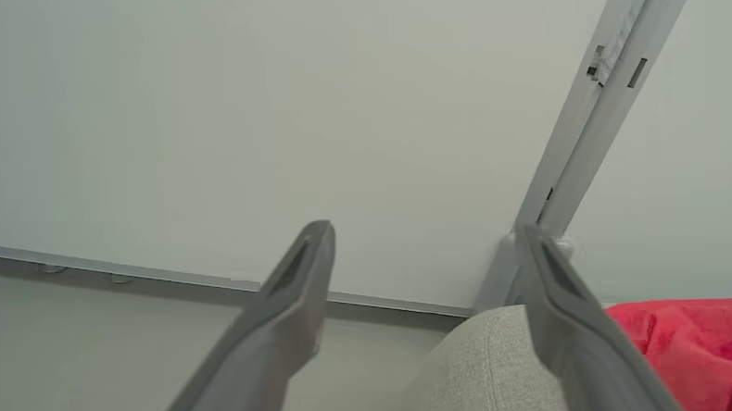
1. Report the depth value at the surface at (387, 305). [inches] Round it. Tell me briefly.
Roughly 28 in.
2. Quick one: the surface at (18, 286) or the surface at (618, 94), which is farther out from the camera? Tell me briefly.
The more distant is the surface at (18, 286).
3. In three-dimensional space, how far apart are the surface at (618, 94) and the surface at (387, 305)? [inches] Round it. Tell me briefly.
I get 17 in.
4. how far the surface at (397, 206) from the surface at (18, 286)
[inches] Round it. Tell me briefly.
Roughly 23 in.
5. how far away is the surface at (94, 236) from the camera in this shot
[inches] Round it. Tell me briefly.
I'd say 26 in.
6. I'd like to know the distance between the surface at (94, 236) and the surface at (605, 235). [inches] Round it. Tell me briefly.
Best guess: 28 in.
